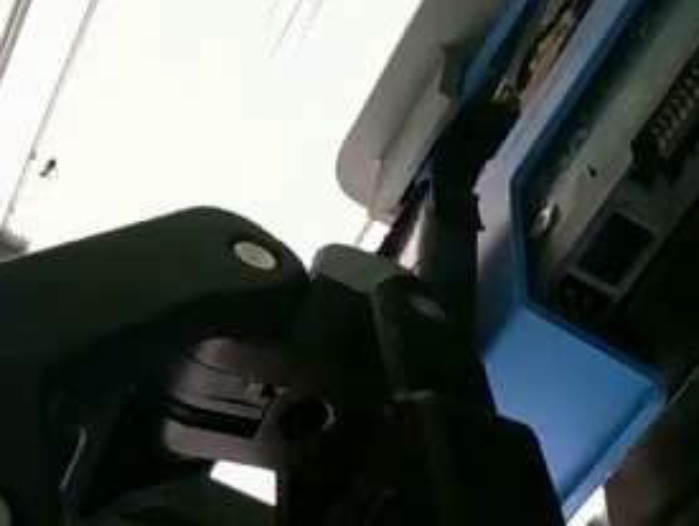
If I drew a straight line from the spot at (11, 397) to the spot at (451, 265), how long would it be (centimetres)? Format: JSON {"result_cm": 6.7}
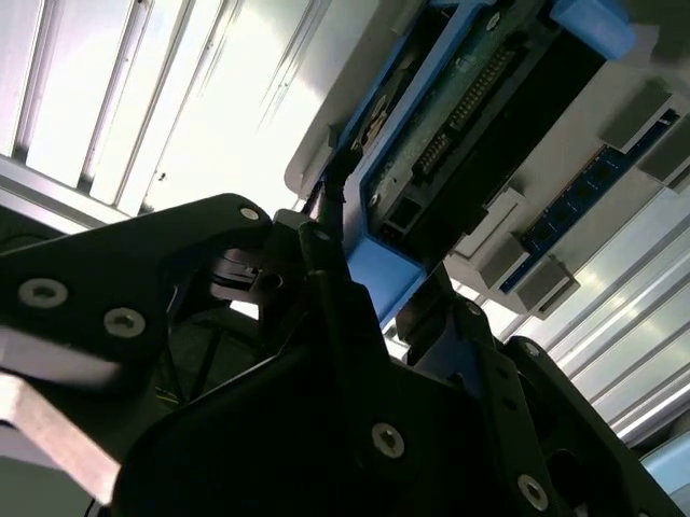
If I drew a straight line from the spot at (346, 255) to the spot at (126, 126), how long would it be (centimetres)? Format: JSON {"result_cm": 20.4}
